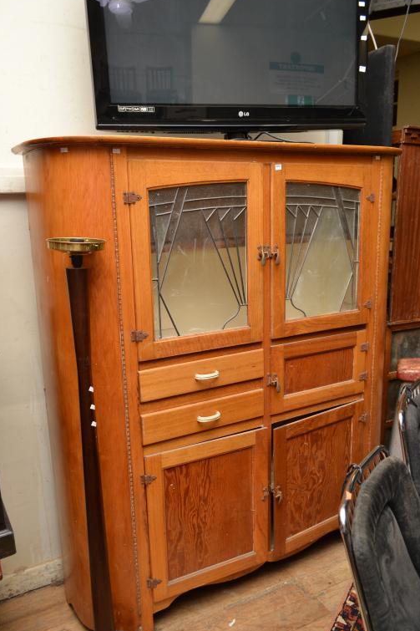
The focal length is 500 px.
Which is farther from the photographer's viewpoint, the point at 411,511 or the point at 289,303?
the point at 289,303

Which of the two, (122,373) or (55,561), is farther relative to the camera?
(55,561)

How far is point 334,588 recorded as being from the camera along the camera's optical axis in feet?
6.20

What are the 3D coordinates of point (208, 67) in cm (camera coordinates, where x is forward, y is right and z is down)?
(169, -1, -83)

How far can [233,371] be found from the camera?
172cm

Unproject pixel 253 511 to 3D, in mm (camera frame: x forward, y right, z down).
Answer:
(1842, 160, 723)

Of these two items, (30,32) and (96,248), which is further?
(30,32)

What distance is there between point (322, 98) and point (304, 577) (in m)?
1.84

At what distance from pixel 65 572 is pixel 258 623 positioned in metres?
0.72

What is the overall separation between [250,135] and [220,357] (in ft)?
3.29

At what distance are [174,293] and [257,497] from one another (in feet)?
2.68

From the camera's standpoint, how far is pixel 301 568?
202cm

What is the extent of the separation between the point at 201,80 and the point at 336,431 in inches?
54.9

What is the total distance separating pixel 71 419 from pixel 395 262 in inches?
59.5

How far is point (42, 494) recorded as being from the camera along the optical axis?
6.33 ft

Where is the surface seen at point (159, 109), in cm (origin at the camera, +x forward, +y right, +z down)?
(166, -16, -68)

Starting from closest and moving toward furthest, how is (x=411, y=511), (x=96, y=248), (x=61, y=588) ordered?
(x=411, y=511)
(x=96, y=248)
(x=61, y=588)

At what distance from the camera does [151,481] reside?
5.32ft

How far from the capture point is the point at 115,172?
1.45 meters

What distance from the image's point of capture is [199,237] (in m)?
1.66

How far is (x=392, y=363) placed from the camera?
232cm

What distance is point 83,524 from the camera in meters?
1.63

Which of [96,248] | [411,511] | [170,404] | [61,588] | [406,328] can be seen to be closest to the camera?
[411,511]
